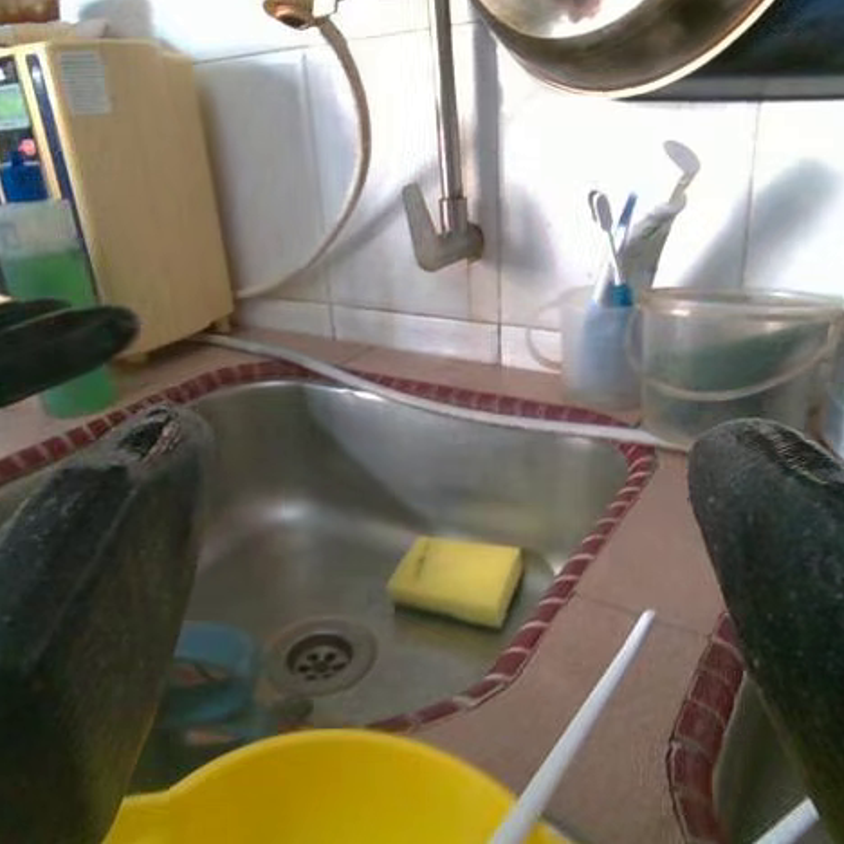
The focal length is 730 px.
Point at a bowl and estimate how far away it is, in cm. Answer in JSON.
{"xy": [329, 792], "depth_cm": 18.8}
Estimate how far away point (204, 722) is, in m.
0.200
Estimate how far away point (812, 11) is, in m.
0.392
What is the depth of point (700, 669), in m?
0.294
